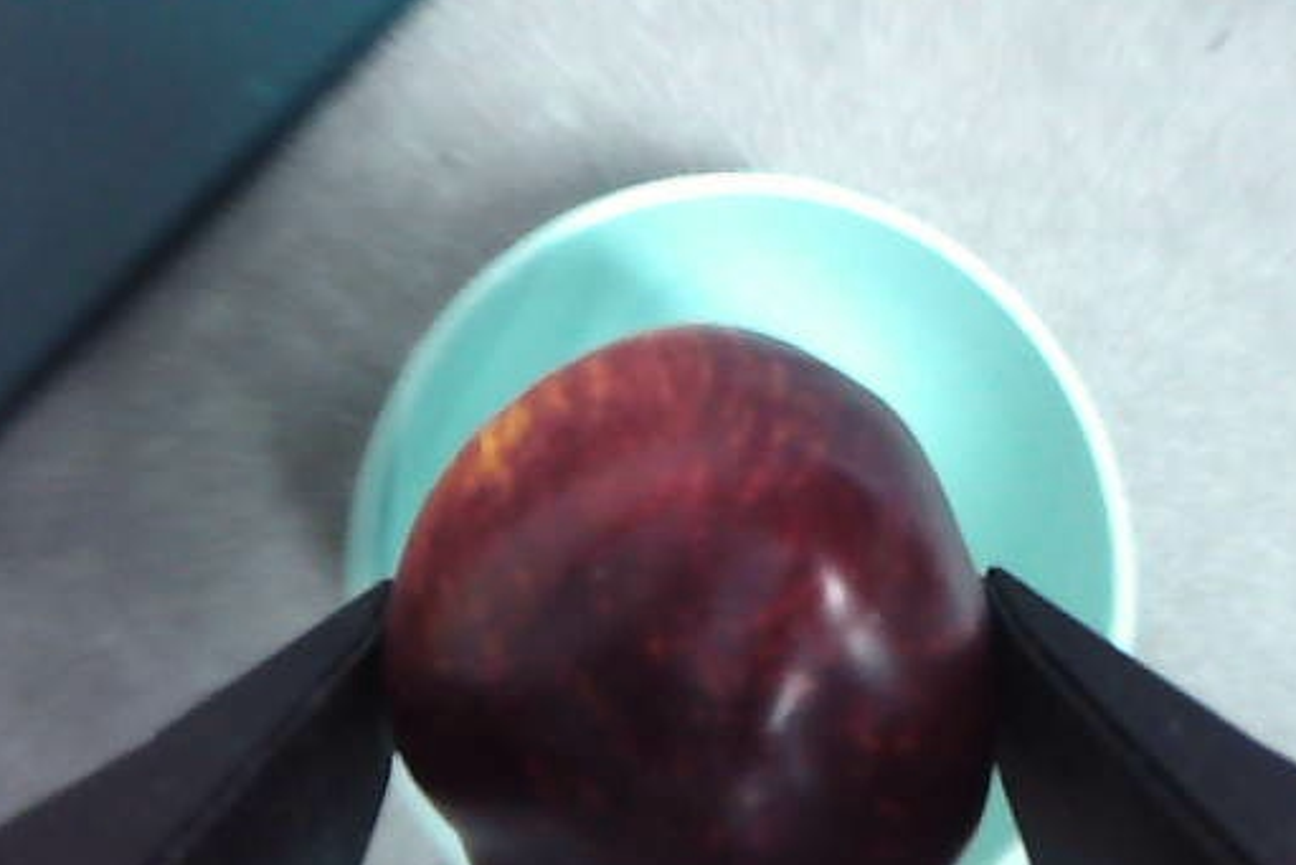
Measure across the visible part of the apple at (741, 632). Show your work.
Physical size ~ 5.4 cm
Edges: (386, 632), (987, 632)
Size in pixels = 987 - 386 = 601 px
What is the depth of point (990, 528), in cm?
21.0
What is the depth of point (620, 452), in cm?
9.7
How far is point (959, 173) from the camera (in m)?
0.258
